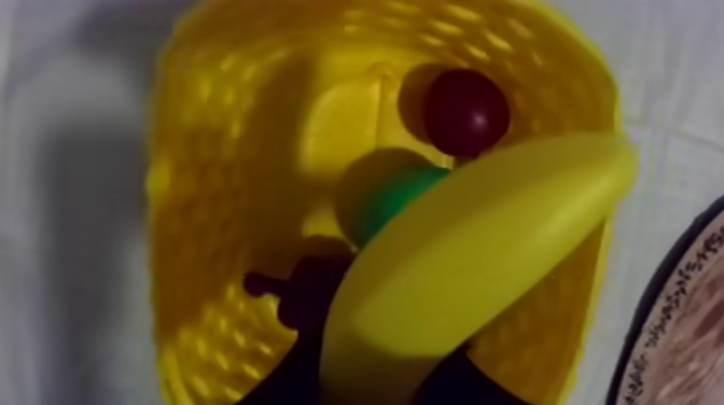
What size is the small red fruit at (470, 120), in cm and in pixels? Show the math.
Actual size ≈ 4.4 cm
Opposite edges: (432, 82), (494, 144)
Size in pixels = √((494 - 432)² + (144 - 82)²) = 88 px
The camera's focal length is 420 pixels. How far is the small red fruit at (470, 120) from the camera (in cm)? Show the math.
Depth = focal length · actual size / size in pixels = 420 · 4.4 / 88 = 21.0 cm
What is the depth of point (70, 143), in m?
0.24
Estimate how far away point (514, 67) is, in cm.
18.2
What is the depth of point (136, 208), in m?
0.25
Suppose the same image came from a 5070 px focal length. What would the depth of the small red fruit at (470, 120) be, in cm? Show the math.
Depth = focal length · actual size / size in pixels = 5070 · 4.4 / 88 = 253.5 cm
